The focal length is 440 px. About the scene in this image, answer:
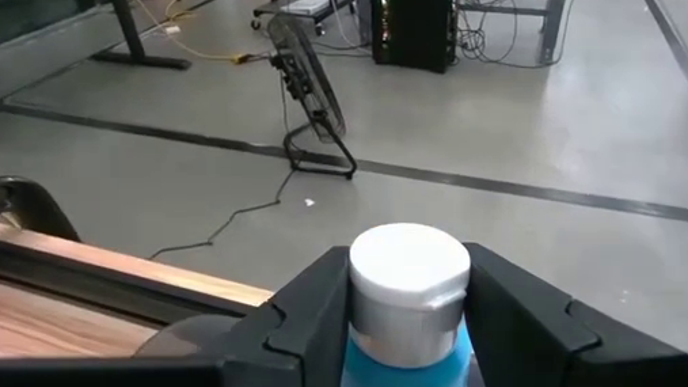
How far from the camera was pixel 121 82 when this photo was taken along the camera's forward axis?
2.66 m

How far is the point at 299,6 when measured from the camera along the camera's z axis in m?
3.10

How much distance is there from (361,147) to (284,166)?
34.8cm

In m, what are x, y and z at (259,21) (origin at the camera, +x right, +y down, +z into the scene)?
(-0.627, -1.294, 3.306)

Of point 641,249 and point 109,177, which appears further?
point 109,177

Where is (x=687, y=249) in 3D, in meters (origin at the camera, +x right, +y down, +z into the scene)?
(1.107, 0.180, 1.344)

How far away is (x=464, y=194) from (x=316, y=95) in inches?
25.86

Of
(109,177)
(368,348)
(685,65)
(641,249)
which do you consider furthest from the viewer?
(685,65)

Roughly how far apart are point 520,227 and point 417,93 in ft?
3.51

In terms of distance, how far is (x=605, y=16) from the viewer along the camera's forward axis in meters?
3.03

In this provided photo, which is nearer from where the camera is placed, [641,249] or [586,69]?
[641,249]

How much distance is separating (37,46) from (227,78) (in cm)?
165.2

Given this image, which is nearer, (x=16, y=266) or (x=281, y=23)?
(x=16, y=266)

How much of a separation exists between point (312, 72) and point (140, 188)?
849mm

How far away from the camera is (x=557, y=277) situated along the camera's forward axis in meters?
1.30

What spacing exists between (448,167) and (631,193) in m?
0.69

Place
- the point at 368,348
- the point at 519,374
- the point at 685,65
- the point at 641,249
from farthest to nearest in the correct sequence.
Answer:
1. the point at 685,65
2. the point at 641,249
3. the point at 368,348
4. the point at 519,374

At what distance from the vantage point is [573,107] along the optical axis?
2090 millimetres

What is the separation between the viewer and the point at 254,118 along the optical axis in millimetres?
2191

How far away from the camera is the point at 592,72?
237.8cm

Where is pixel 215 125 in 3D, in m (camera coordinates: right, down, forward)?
(-0.623, -0.331, 2.168)

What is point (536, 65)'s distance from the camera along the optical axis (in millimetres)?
2482

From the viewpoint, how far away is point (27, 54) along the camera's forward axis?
3086mm
